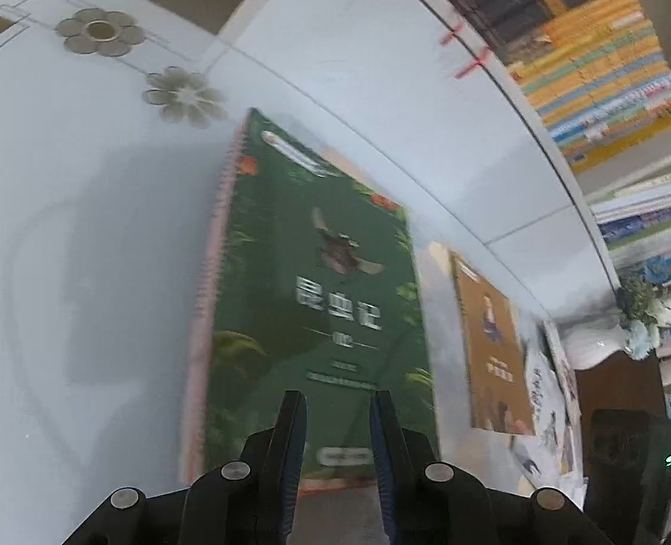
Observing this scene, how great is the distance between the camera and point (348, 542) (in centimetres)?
18.9

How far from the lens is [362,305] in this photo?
23.2cm

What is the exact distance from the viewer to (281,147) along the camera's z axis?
0.782 ft

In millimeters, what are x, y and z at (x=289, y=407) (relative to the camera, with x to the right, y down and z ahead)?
(-14, 40, 105)

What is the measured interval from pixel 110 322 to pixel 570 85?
1.742 feet

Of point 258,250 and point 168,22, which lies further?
point 168,22

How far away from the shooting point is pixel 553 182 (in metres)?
0.447

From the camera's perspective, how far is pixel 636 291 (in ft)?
1.940

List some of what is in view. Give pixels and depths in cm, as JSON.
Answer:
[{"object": "green book", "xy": [316, 297], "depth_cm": 20.6}]

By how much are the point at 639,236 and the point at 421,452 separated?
0.761 meters

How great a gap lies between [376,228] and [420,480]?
0.732 feet

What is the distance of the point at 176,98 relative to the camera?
255 millimetres

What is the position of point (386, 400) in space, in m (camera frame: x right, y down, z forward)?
(0.016, 0.040, 0.111)

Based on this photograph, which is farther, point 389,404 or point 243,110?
point 243,110

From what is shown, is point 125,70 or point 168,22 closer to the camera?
point 125,70

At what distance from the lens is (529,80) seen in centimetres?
36.9

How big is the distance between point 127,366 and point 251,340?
0.067 m

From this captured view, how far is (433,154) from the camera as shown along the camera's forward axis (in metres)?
0.440
